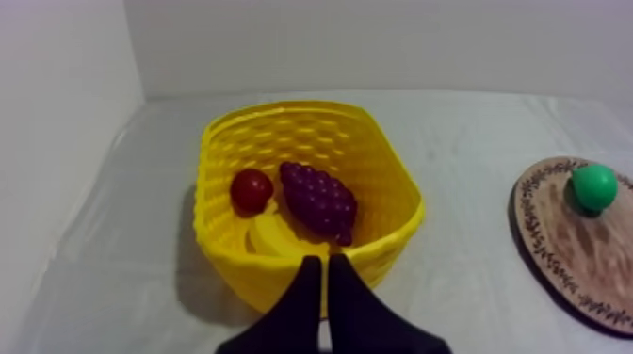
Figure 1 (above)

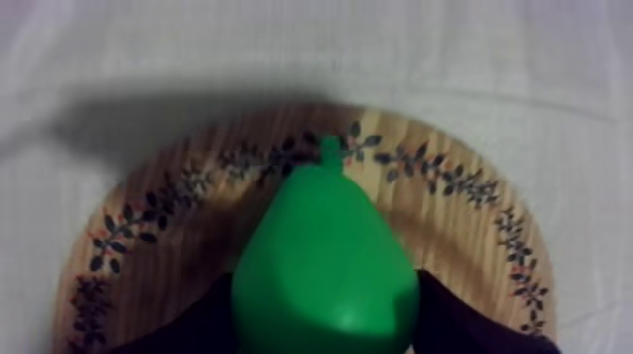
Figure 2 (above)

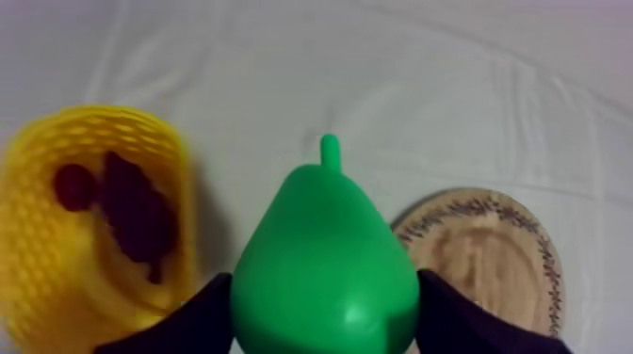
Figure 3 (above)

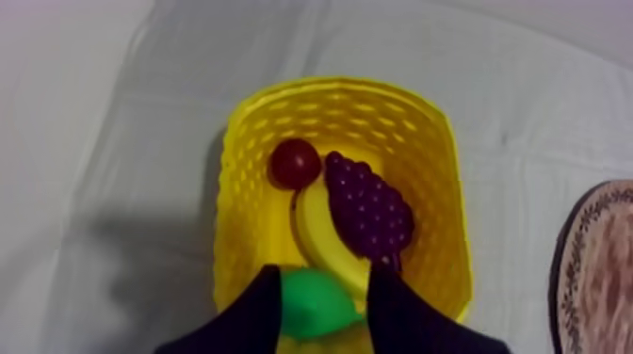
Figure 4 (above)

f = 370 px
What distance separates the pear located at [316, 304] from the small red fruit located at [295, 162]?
Taking depth into account, the pear located at [316, 304] and the small red fruit located at [295, 162] are 14.0cm apart.
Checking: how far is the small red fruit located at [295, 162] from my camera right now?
Along the camera's viewing axis, the small red fruit located at [295, 162] is 36.0cm out.
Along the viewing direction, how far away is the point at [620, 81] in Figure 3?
The point at [620, 81] in Figure 3 is at a depth of 56.6cm.
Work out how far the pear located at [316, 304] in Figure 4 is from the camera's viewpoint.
The picture puts the pear located at [316, 304] in Figure 4 at a depth of 29.5cm.
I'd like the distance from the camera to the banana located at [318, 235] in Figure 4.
Looking through the camera, the banana located at [318, 235] in Figure 4 is about 34.0cm away.
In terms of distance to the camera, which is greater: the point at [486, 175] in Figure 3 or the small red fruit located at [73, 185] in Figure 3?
Of the pair the point at [486, 175] in Figure 3 and the small red fruit located at [73, 185] in Figure 3, the one farther out is the point at [486, 175] in Figure 3.
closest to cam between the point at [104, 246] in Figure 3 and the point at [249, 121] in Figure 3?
When the point at [104, 246] in Figure 3 and the point at [249, 121] in Figure 3 are compared by distance to the camera, the closer is the point at [104, 246] in Figure 3.
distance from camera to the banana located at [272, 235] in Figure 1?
The banana located at [272, 235] in Figure 1 lies at roughly 39.8cm from the camera.
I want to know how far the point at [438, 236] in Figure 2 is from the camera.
The depth at the point at [438, 236] in Figure 2 is 19.1cm.
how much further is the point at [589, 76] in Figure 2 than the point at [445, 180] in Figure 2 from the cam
The point at [589, 76] in Figure 2 is more remote from the camera than the point at [445, 180] in Figure 2 by 4.7cm.
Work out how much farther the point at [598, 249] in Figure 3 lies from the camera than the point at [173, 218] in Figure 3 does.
The point at [598, 249] in Figure 3 sits deeper in the scene than the point at [173, 218] in Figure 3, by 10.1cm.
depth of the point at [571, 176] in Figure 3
The point at [571, 176] in Figure 3 lies at roughly 47.7cm from the camera.
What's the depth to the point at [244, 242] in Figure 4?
Measured from the camera, the point at [244, 242] in Figure 4 is 31.6cm away.
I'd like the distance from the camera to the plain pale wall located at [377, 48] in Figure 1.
The range from the camera to the plain pale wall located at [377, 48] in Figure 1 is 65.2cm.
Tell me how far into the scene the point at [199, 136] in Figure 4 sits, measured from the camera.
From where the picture was taken, the point at [199, 136] in Figure 4 is about 42.1cm away.
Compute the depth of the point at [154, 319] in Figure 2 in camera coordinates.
The depth at the point at [154, 319] in Figure 2 is 16.6cm.
